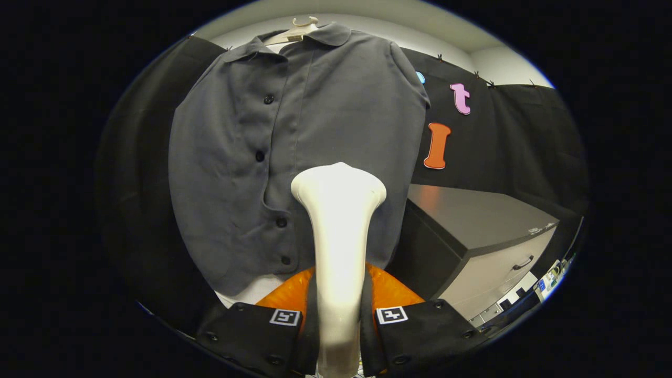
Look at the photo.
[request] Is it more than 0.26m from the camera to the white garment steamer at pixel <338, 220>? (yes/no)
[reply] No.
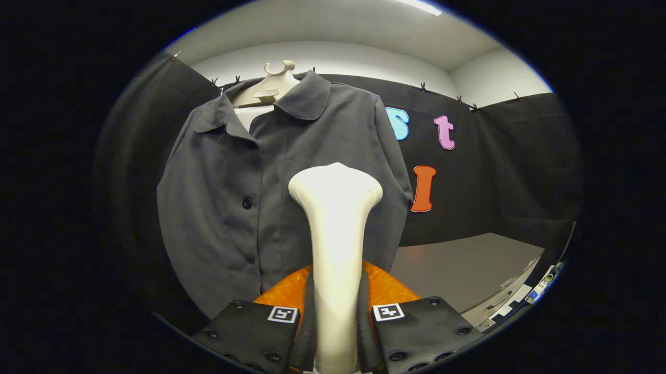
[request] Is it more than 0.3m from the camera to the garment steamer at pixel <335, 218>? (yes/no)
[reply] No.
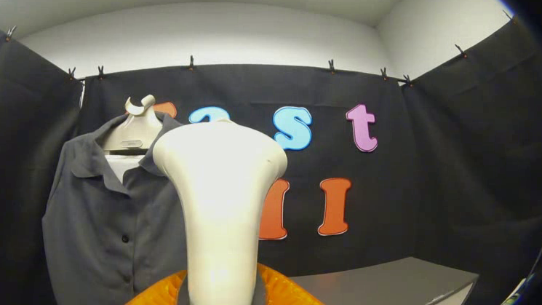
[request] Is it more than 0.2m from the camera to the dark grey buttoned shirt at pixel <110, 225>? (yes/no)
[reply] Yes.
